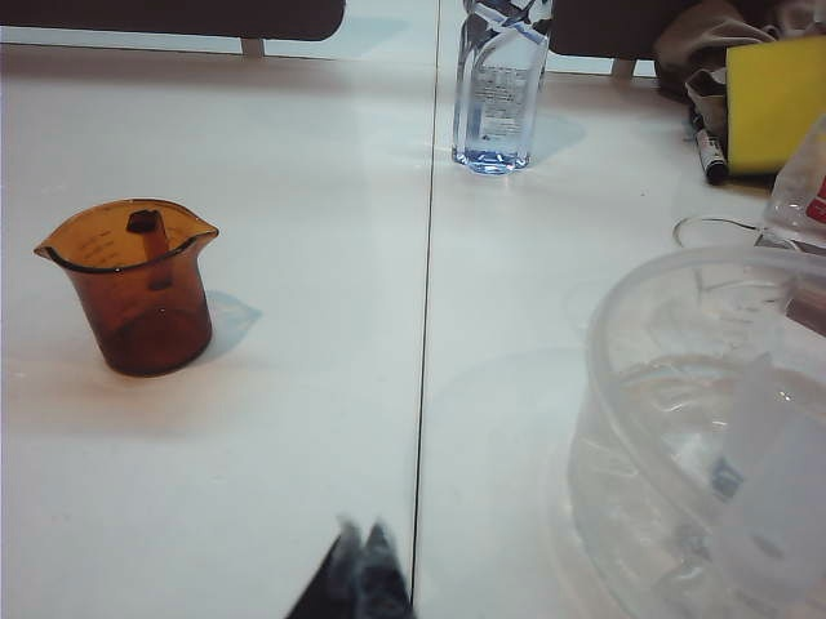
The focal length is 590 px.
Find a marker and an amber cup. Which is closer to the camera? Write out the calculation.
Marker: at (713, 160), depth ≈ 45.1 cm
Amber cup: at (127, 252), depth ≈ 27.0 cm
Comparison: 27.0 < 45.1
Closer: amber cup
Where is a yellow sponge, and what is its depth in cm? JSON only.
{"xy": [776, 80], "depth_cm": 43.7}
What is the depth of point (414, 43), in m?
0.712
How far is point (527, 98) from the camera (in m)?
0.417
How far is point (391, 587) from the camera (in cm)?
8.0
